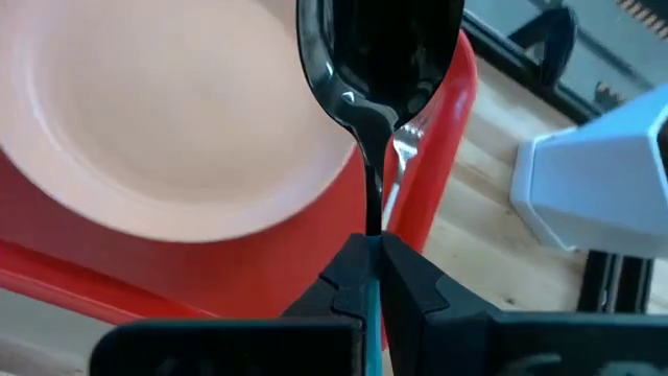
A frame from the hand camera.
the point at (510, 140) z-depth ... 369 millimeters.
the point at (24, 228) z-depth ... 221 millimeters.
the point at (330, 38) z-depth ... 90 millimeters.
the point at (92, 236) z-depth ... 233 millimeters.
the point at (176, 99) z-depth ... 256 millimeters.
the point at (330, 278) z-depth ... 73 millimeters.
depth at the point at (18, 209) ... 221 millimeters.
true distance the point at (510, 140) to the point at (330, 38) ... 338 millimeters.
